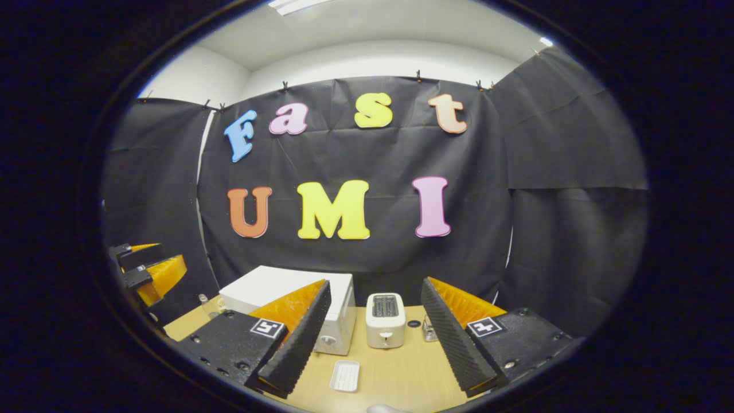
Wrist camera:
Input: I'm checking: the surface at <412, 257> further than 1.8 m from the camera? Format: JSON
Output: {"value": false}
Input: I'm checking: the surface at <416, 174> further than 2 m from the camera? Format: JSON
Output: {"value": false}
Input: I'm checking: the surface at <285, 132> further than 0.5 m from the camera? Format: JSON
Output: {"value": true}
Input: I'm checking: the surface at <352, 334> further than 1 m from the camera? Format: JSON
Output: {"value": false}
